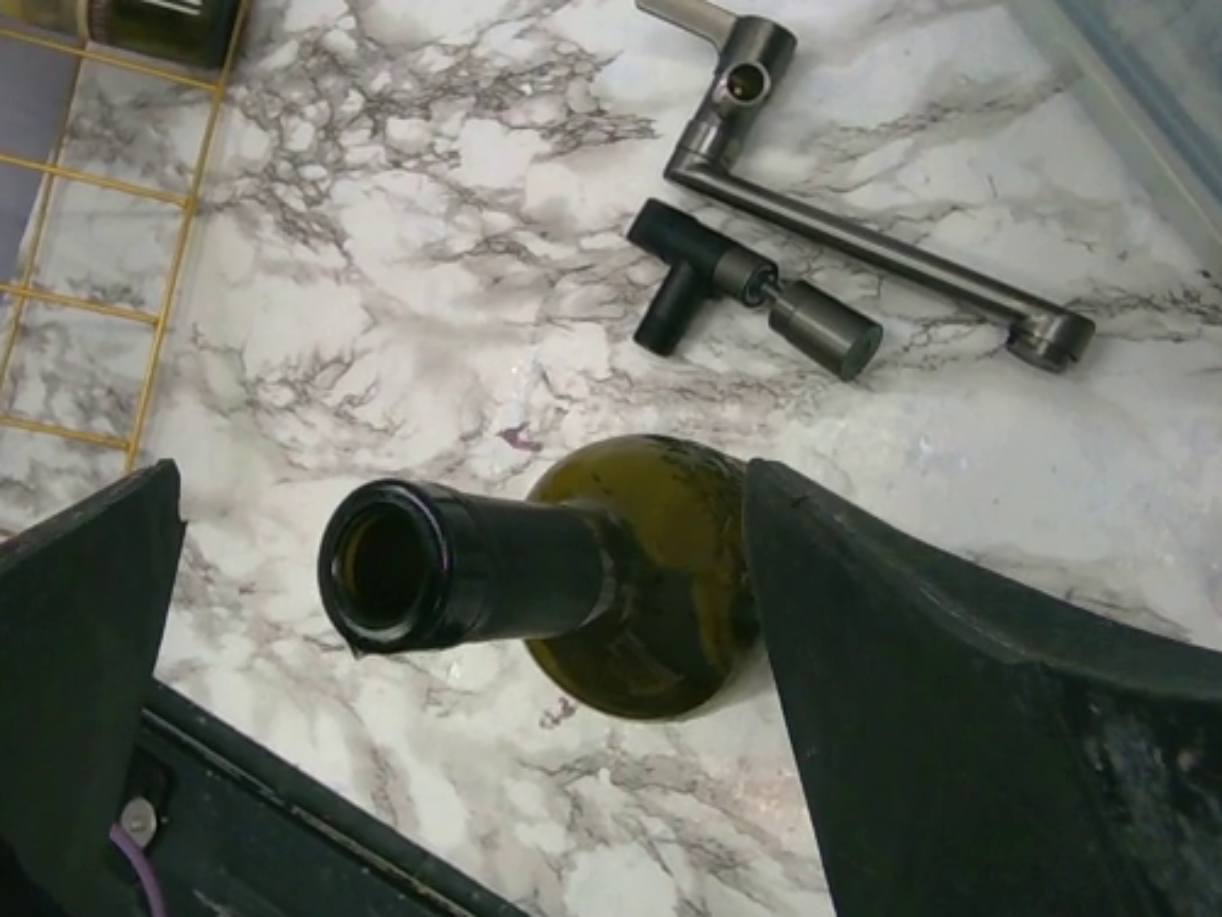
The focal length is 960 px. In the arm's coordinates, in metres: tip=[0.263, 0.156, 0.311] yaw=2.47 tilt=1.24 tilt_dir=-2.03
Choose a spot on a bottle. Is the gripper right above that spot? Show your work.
Bottle: pixel (615, 571)
Where the gripper would land: (671, 541)
Gap right in the image: about -0.006 m
Gap up in the image: about -0.007 m
Image right, in the arm's axes = (cos(yaw), sin(yaw)) = (cos(2.47), sin(2.47)) = (-0.783, 0.622)
Image up, in the arm's axes = (-sin(yaw), cos(yaw)) = (-0.622, -0.783)
Move = gap right * image right + gap up * image up = -0.006 * (-0.783, 0.622) + (-0.007) * (-0.622, -0.783) = (0.009, 0.002) m
Target = tip + move = (0.263, 0.156) + (0.009, 0.002) = (0.272, 0.158) m
Length of the move = sqrt(0.009^2 + 0.002^2) = 0.009 m
Lined up (within 0.02 m)? 0.009 < 0.02, so yes
